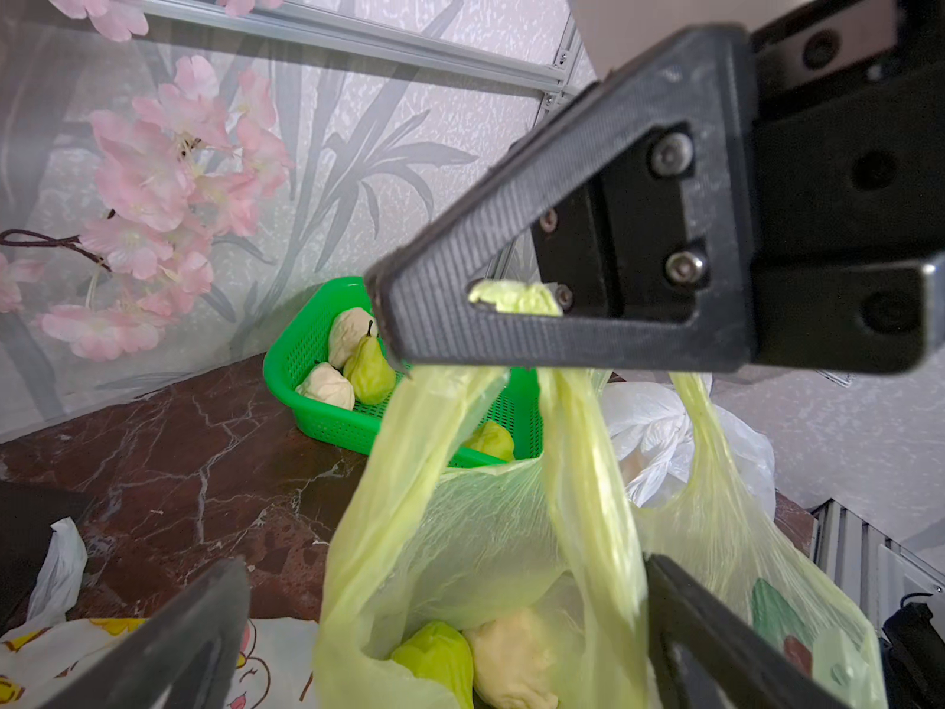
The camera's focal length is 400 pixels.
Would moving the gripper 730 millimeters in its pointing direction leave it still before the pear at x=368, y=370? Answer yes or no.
No.
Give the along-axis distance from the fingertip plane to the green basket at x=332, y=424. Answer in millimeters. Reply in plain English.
Estimated 307 millimeters.
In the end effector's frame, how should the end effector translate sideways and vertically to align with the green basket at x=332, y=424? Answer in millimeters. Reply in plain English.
Go 125 millimeters left and 185 millimeters down.
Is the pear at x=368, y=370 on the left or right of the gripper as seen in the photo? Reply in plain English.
Easy: left.
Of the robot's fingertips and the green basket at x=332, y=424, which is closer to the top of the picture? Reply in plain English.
The green basket at x=332, y=424 is nearer the top of the picture than the robot's fingertips.
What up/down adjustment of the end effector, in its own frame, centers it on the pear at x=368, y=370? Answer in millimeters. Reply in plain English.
It's 171 millimeters down in the gripper's frame.
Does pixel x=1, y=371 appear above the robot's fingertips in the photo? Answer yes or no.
Yes.
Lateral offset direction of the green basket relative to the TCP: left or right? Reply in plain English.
Left, as far as I can tell.
